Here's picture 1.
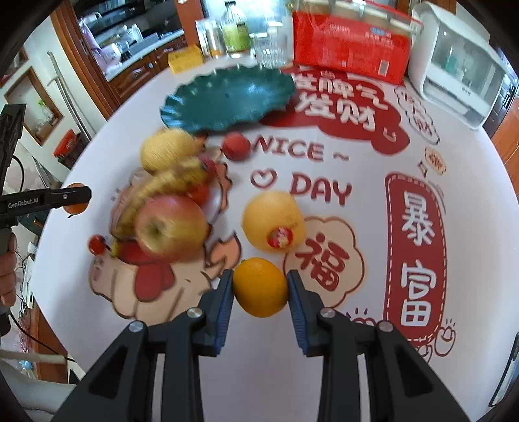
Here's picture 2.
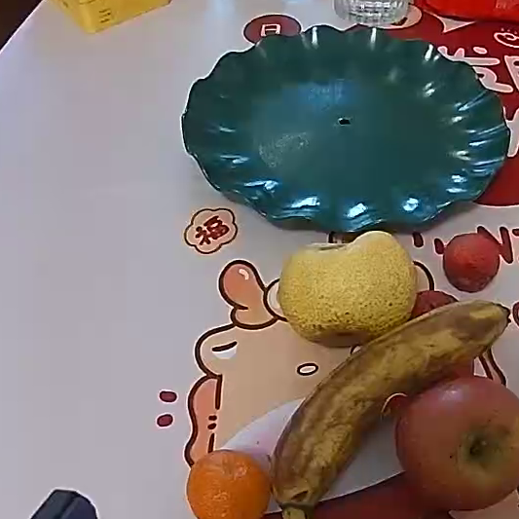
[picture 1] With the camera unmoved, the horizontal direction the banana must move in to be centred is right.
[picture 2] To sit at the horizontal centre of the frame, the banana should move left.
